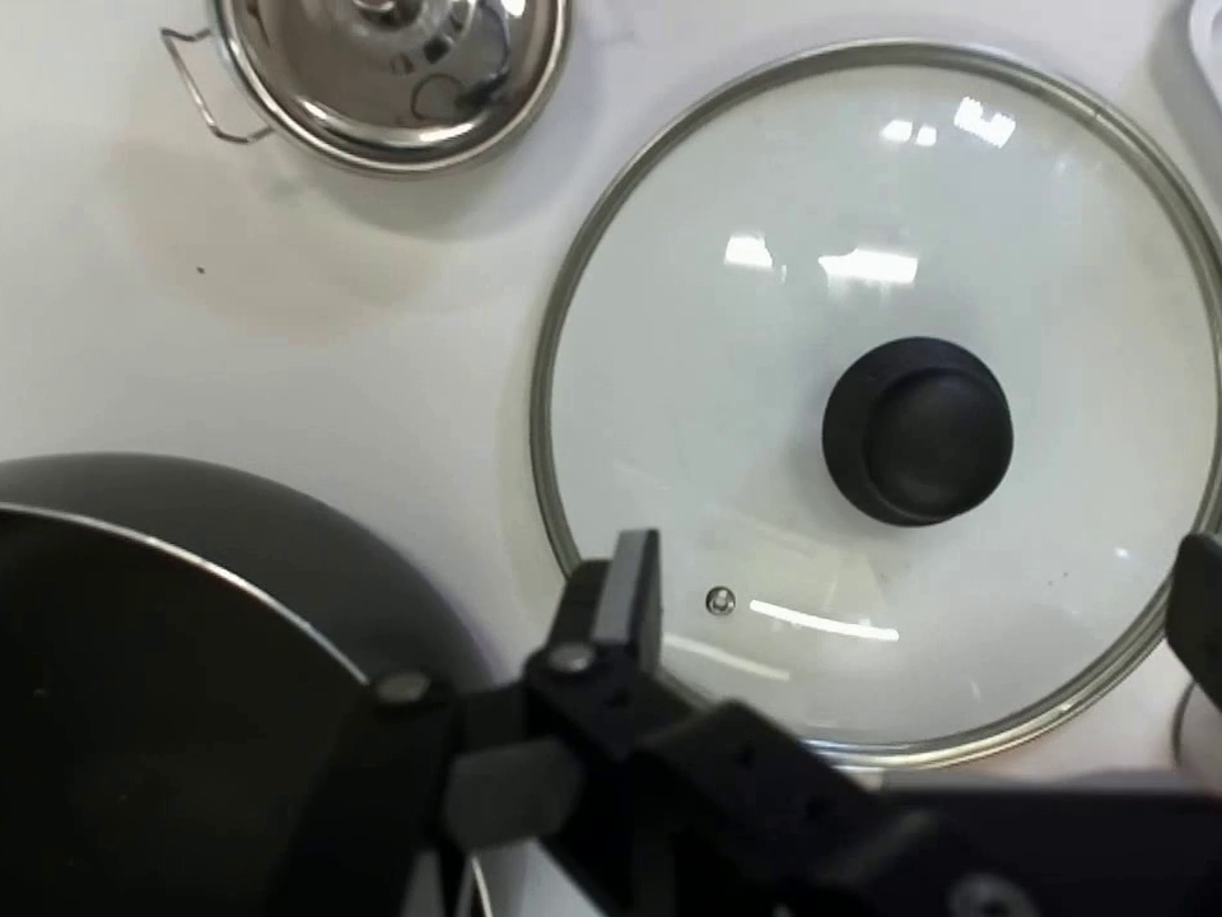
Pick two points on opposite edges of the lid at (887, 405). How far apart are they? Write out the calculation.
Physical span ≈ 24.9 cm
Endpoints: (714, 694), (1077, 88)
Span in pixels = √((1077 − 714)² + (694 − 88)²) = 706 px
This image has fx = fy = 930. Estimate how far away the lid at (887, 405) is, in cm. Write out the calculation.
Depth = focal length × physical span ÷ span in pixels = 930 × 24.9 ÷ 706 = 32.8 cm
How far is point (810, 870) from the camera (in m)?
0.078
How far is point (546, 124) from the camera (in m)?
0.309
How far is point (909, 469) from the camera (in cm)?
28.7
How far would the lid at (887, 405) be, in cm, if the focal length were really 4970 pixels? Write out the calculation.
Depth = focal length × physical span ÷ span in pixels = 4970 × 24.9 ÷ 706 = 175.3 cm
